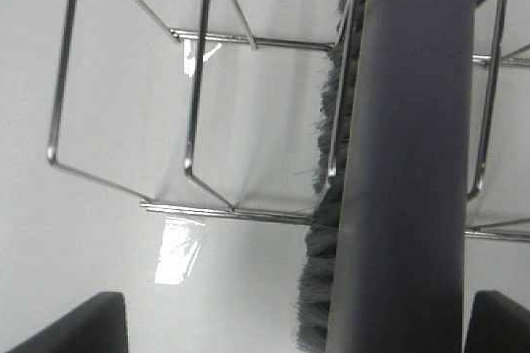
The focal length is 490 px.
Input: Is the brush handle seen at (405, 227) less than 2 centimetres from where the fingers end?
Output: No
